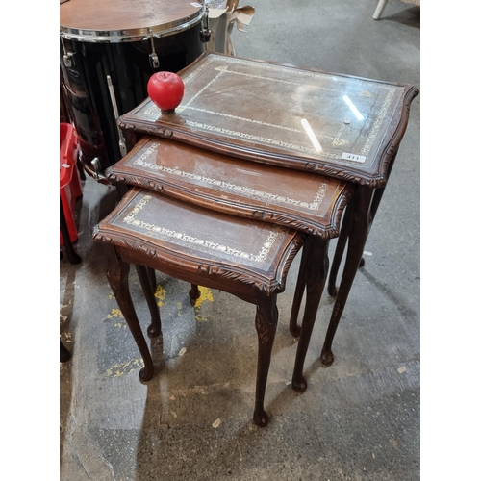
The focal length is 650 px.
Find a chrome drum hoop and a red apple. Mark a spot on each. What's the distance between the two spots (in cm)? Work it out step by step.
Chrome drum hoop: pixel (131, 32), depth ≈ 160.9 cm
Red apple: pixel (165, 90), depth ≈ 138.7 cm
Gap across the image ≈ 22.6 cm
Depth gap = 160.9 − 138.7 = 22.2 cm
Distance = √(gap across the image² + depth gap²) = √(22.6² + 22.2²) = 31.7 cm
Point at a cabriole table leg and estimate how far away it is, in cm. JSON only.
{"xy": [127, 307], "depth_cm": 143.6}
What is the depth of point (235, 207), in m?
1.275
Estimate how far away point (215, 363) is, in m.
1.693
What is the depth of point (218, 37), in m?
2.305
